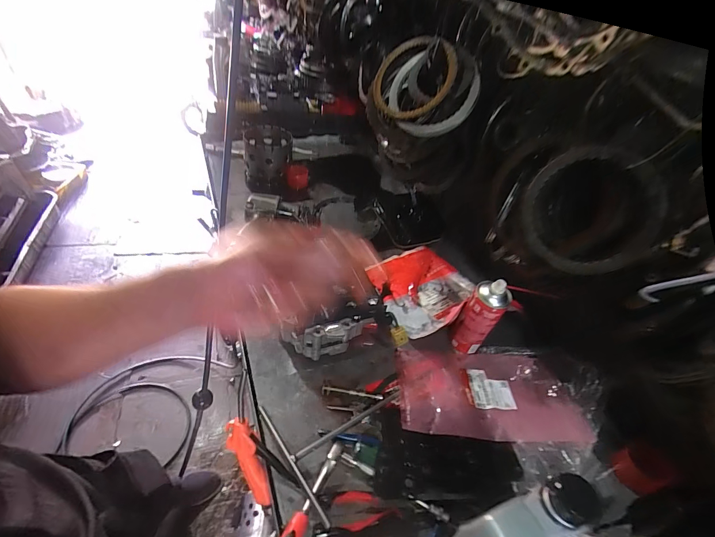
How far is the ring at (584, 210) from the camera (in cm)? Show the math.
Opposite edges: (518, 210), (667, 210)
Real size across the view ≈ 21.2 cm
Size in the image = 667 - 518 = 149 px
Focal length ≈ 360 px
Distance from the camera = focal length · real size / size in the image = 360 · 21.2 / 149 = 51.2 cm
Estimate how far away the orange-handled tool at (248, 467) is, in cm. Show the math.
Opposite edges: (236, 417), (266, 507)
Real size across the view ≈ 13.3 cm
Size in the image = √((266 - 236)² + (507 - 417)²) = 95 px
Distance from the camera = focal length · real size / size in the image = 360 · 13.3 / 95 = 50.4 cm
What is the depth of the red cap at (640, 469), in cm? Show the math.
Opposite edges: (626, 446), (659, 490)
Real size across the view ≈ 9.0 cm
Size in the image = √((659 - 626)² + (490 - 446)²) = 55 px
Distance from the camera = focal length · real size / size in the image = 360 · 9.0 / 55 = 58.9 cm
